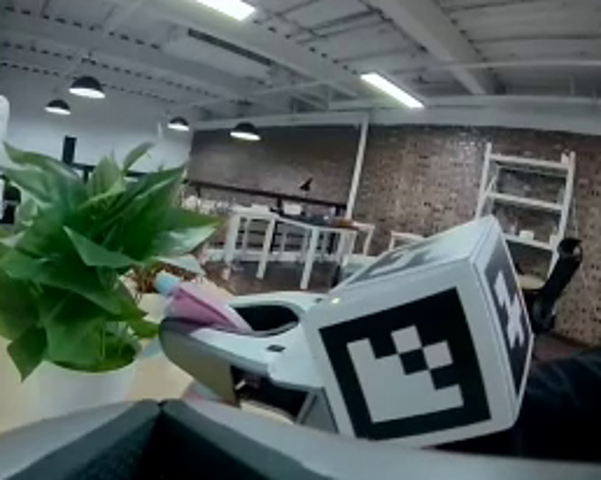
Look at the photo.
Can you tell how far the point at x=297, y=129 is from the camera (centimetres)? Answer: 458.2 cm
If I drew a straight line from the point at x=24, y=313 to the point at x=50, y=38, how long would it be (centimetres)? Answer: 432.3 cm
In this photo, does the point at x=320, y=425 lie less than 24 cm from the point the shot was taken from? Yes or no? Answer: yes
